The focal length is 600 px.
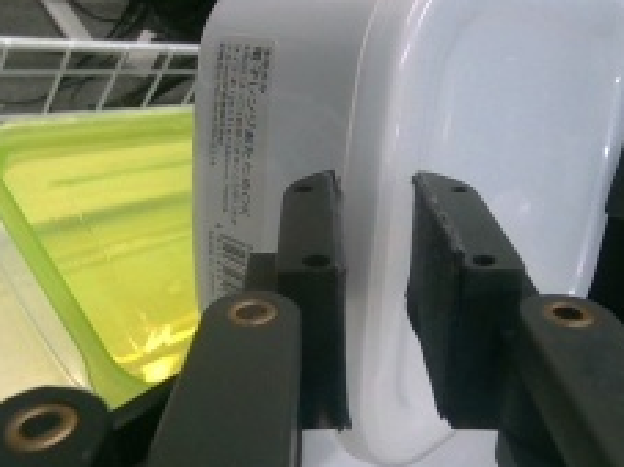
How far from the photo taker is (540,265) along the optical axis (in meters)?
0.188

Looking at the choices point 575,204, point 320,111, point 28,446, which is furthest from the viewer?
point 575,204

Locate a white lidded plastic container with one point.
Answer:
(468, 157)

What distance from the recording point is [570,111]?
0.171 metres

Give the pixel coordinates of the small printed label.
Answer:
(235, 144)

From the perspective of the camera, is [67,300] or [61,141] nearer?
[67,300]

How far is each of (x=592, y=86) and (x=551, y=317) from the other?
128 mm

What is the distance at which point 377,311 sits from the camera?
0.347 feet

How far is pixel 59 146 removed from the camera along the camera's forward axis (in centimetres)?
21.3

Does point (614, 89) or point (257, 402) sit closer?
point (257, 402)

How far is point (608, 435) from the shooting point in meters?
0.051

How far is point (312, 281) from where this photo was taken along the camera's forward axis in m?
0.079

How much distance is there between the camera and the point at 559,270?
19.3 centimetres

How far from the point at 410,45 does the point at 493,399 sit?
0.198 ft

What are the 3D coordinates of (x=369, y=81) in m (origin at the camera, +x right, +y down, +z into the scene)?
(0.010, -0.027, 0.104)

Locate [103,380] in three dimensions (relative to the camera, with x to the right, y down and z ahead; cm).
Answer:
(-5.9, 4.2, 17.1)

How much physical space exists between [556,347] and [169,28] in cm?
182.1

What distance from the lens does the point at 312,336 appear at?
0.261 ft
